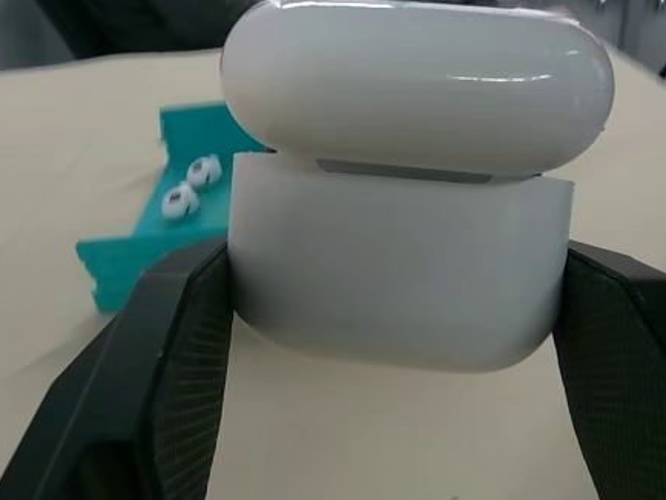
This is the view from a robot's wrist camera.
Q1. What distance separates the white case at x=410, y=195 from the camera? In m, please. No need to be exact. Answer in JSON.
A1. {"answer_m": 0.08}

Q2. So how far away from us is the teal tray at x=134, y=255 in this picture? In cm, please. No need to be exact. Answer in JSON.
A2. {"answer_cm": 24}

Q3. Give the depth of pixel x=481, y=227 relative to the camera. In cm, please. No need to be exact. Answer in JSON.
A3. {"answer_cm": 8}

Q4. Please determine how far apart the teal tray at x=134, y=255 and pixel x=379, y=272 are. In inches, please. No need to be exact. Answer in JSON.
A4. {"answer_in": 7}

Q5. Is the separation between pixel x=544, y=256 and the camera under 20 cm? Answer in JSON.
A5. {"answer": true}

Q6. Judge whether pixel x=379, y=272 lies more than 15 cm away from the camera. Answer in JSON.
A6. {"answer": false}

